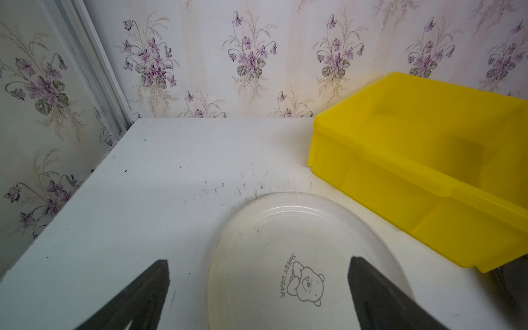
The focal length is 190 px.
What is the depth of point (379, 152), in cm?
21.2
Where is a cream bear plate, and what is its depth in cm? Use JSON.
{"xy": [288, 243], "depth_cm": 23.3}
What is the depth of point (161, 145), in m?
0.38
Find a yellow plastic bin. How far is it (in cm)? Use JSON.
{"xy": [420, 147], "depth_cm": 38.9}
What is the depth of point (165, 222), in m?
0.25
